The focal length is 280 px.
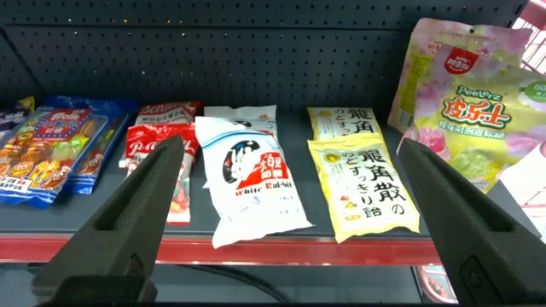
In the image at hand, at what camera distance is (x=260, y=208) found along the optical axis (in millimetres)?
327

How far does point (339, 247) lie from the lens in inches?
13.41

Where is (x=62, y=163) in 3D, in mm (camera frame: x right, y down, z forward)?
(-285, 3, 383)

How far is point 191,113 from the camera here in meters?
0.47

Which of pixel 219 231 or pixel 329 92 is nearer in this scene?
pixel 219 231

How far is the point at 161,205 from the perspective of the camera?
10.3 cm

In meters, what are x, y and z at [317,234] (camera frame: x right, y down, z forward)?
(0.056, 0.089, 0.337)

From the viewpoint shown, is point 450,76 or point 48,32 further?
point 48,32

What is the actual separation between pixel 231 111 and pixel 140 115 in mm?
158

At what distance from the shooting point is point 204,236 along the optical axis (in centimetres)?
34.1

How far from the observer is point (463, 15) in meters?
0.39

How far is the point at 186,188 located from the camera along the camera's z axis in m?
0.38

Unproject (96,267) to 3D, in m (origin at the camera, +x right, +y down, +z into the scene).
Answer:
(-0.042, 0.025, 0.067)

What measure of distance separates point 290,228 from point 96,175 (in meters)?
0.28

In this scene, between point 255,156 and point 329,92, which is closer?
point 255,156

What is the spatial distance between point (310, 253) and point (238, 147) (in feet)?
0.53

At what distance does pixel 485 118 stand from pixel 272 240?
0.29 m

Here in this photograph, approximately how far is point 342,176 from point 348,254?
100mm

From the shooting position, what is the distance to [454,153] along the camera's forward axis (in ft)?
1.16

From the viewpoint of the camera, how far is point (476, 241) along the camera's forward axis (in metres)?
0.08
